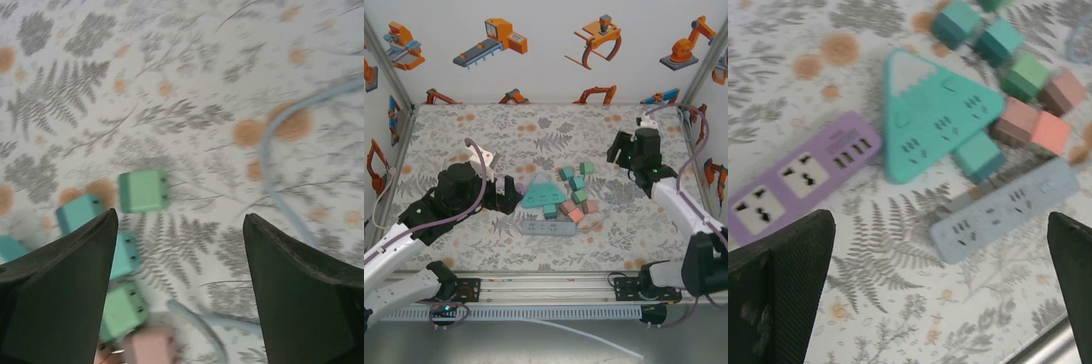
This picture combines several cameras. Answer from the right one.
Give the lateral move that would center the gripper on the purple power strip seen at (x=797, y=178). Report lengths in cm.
About 13.2 centimetres to the left, I think.

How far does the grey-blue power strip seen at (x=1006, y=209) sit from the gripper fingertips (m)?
My estimate: 0.223 metres.

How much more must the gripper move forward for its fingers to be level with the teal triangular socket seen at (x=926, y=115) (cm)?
About 19.1 centimetres, forward only.

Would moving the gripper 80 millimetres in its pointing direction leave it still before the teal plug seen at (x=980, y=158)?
Yes.

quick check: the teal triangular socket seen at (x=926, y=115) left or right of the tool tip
Easy: left.

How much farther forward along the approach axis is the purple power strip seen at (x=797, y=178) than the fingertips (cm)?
Still 12.1 centimetres.

